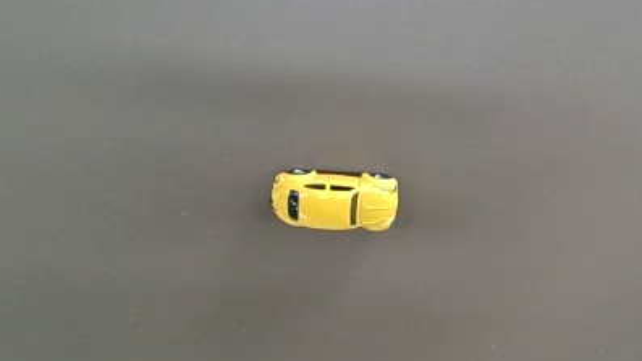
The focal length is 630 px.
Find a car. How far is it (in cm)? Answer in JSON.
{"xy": [335, 201], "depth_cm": 50.9}
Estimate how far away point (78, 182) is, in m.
0.529
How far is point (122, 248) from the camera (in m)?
0.549
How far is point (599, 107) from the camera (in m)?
0.538
